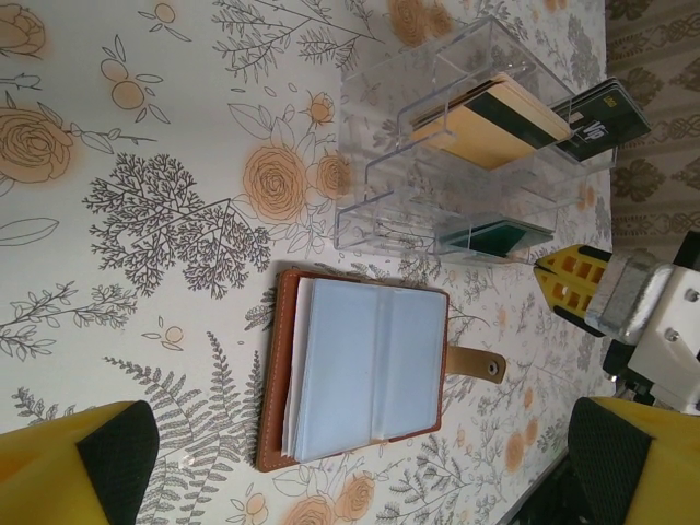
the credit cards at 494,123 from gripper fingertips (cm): 18.4
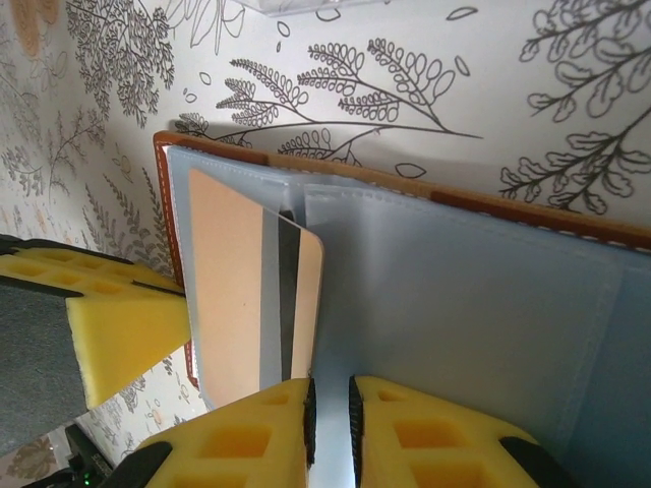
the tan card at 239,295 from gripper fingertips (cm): 3.9
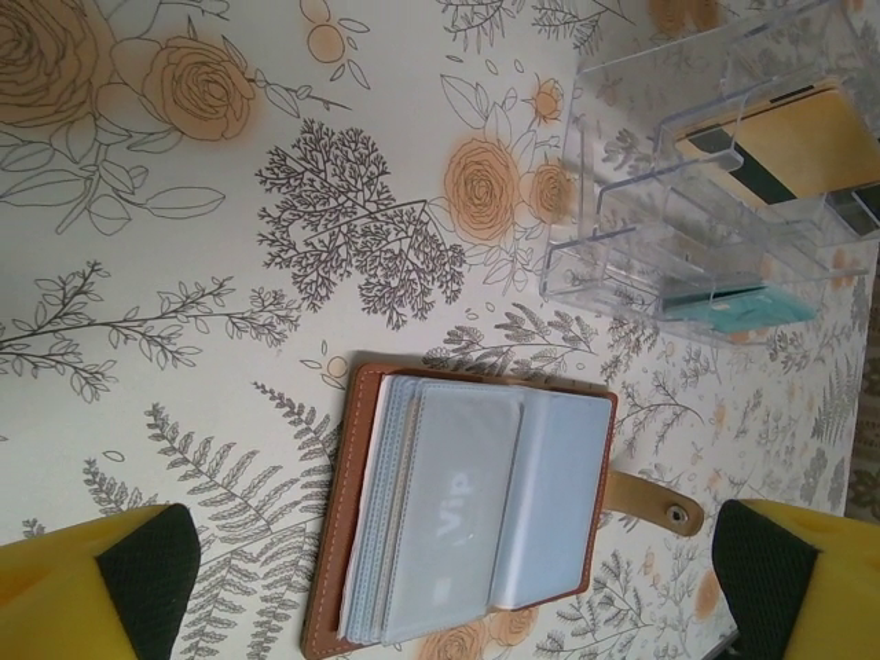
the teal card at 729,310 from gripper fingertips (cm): 26.0
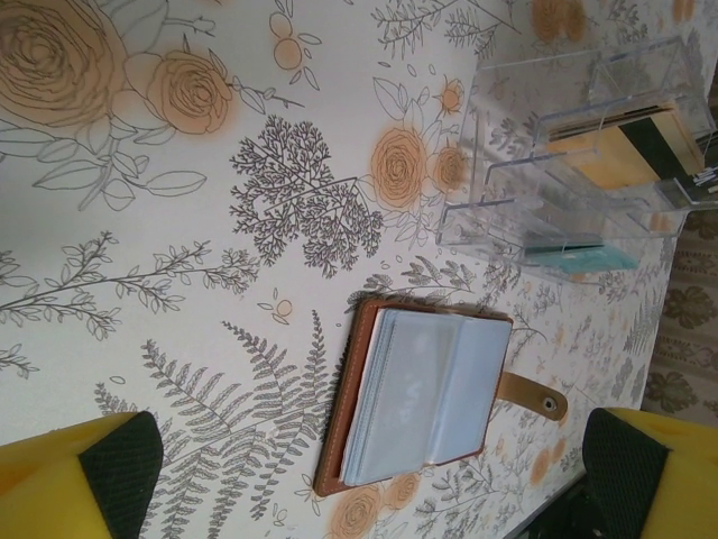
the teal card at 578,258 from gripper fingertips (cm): 27.5
